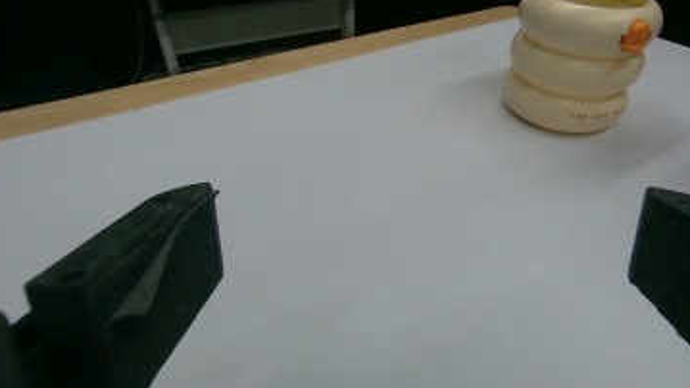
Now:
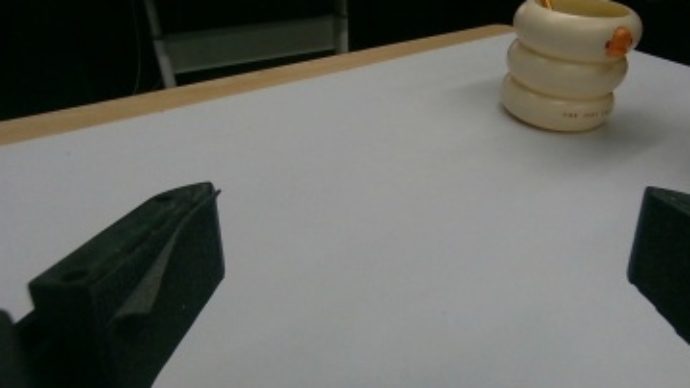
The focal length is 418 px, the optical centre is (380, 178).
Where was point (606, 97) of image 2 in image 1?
[618, 95]
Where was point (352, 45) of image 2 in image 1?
[358, 25]
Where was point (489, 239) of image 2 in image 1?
[481, 260]
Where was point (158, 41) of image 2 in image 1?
[159, 20]
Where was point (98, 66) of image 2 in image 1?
[100, 46]
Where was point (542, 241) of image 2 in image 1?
[541, 262]
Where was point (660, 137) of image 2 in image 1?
[676, 138]
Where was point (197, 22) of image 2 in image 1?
[198, 0]
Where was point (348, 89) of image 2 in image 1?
[341, 82]
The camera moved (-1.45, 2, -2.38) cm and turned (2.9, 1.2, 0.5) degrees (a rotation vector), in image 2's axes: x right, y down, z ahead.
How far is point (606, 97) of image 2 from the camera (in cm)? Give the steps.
In image 1: (618, 95)
Lens distortion: small
Without the rotation = (618, 95) rotated by (-2.9, -1.2, -0.5) degrees = (604, 116)
Shift in y = 116 − 97 = 19 px
Pixels from centre = 116 − 178 = -62 px
Depth = (focal length × move down − pixels from centre × move ahead) ÷ shift = (418 × 2 − (-62) × (-2.38)) ÷ 19 = (836 − 147.56) ÷ 19 = 688.44 ÷ 19 = 36.2 cm
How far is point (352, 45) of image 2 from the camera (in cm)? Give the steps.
In image 1: (358, 25)
Lens distortion: small
Without the rotation = (358, 25) rotated by (-2.9, -1.2, -0.5) degrees = (348, 49)
Shift in x = 348 − 352 = -4 px, too small to triangulate
Estimated depth ≈ 185.5 cm
